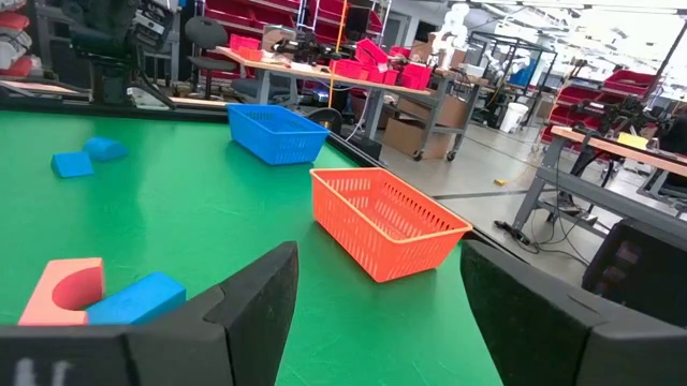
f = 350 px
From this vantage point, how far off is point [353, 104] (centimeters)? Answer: Somewhere near 351 cm.
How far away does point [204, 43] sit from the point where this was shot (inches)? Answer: Approximately 109 in.
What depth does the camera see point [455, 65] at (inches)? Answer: 123 in.
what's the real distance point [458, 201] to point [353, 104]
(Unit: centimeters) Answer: roughly 149 cm
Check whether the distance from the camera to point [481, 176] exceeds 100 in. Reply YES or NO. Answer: YES.
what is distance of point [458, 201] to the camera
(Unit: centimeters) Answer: It's about 271 cm away.
